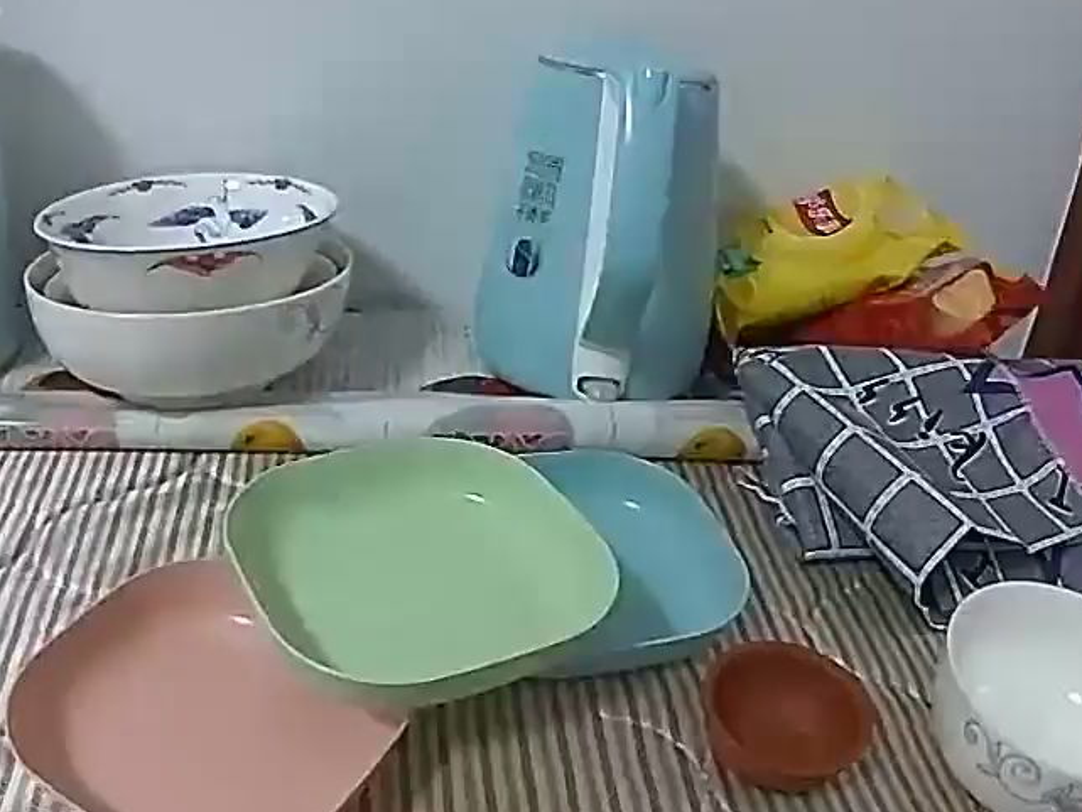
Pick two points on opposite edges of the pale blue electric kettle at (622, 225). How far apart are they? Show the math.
True size ~ 13.4 cm
Opposite edges: (493, 208), (717, 238)
Apparent size = sqrt((717 - 493)**2 + (238 - 208)**2) = 226 px
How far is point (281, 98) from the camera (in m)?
0.625
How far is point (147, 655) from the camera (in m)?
0.409
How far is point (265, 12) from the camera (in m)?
0.590
